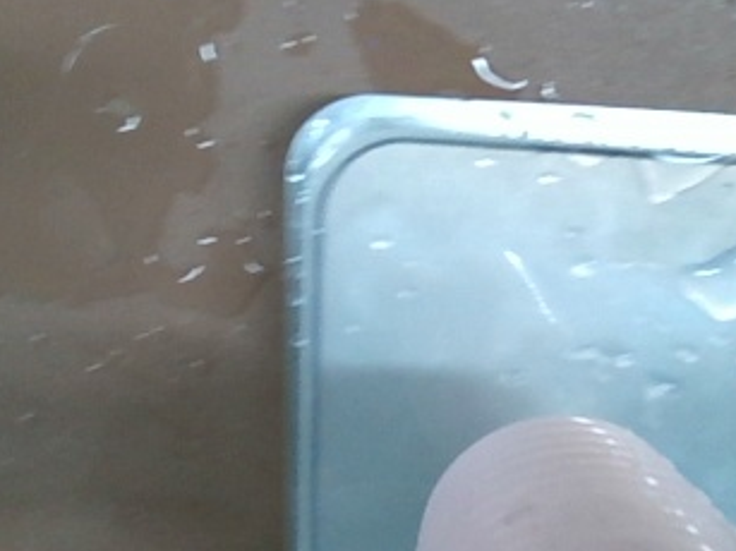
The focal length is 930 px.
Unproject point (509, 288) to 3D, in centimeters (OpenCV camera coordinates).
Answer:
(3.4, 0.3, 22.0)

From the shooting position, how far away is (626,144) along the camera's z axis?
0.702 ft

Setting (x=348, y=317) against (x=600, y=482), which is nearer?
(x=600, y=482)

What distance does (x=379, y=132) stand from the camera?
0.216m

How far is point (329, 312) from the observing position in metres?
0.222

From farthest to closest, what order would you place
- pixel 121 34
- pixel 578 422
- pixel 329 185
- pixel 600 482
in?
1. pixel 121 34
2. pixel 329 185
3. pixel 578 422
4. pixel 600 482

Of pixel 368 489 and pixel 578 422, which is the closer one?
pixel 578 422

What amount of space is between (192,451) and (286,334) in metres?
0.045

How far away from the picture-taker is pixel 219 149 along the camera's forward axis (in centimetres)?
25.0

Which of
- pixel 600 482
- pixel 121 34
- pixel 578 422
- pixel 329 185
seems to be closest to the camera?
pixel 600 482

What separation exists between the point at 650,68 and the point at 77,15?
14.5 centimetres

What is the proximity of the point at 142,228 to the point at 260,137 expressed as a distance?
4.0 cm

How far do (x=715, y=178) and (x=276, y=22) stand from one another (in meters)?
0.115

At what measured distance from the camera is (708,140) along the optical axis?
218 mm

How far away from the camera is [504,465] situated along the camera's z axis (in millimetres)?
169

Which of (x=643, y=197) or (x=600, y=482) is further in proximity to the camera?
(x=643, y=197)

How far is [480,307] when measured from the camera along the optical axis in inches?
8.70

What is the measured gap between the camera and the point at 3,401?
268 millimetres

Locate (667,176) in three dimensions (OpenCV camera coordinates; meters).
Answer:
(0.070, -0.023, 0.215)

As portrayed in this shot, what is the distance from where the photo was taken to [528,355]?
0.224 meters

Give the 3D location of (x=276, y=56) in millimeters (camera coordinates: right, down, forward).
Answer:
(-22, -55, 245)

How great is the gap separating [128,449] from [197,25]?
119 millimetres
